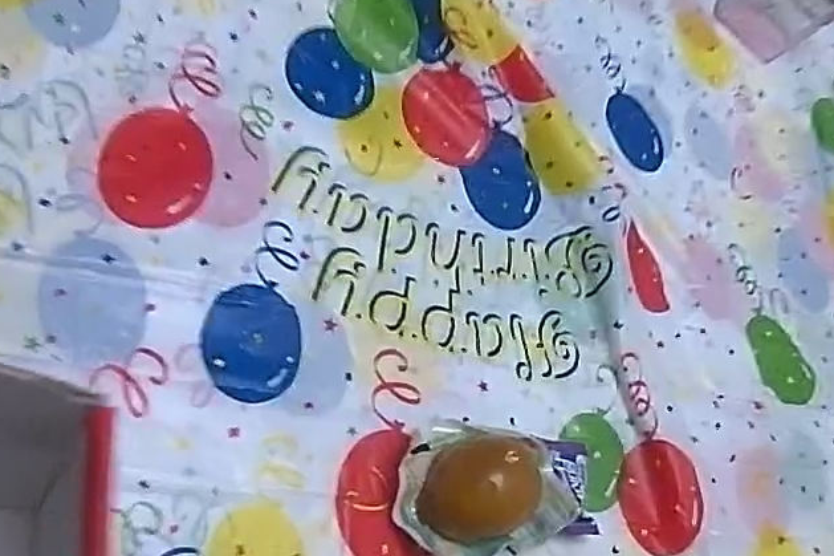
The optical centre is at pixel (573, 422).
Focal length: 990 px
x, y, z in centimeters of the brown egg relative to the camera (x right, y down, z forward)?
(-2.3, 2.4, 33.9)
